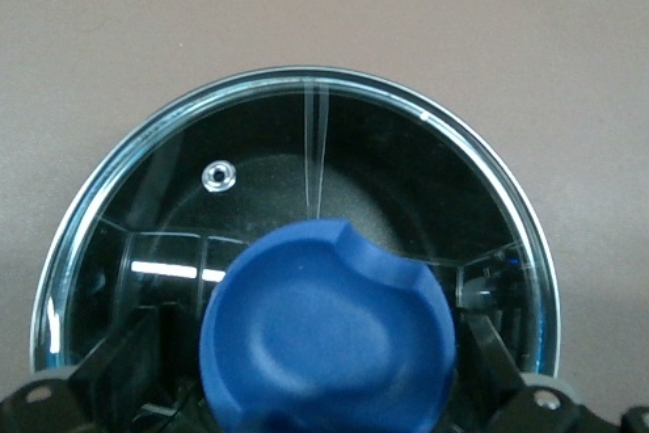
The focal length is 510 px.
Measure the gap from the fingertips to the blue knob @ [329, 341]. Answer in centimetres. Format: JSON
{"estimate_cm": 4.3}
